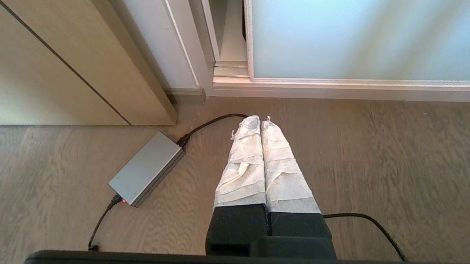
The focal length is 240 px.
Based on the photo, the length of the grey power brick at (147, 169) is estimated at 219 mm.
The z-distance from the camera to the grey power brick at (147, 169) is 714 mm.
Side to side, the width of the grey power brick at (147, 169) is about 114 mm.
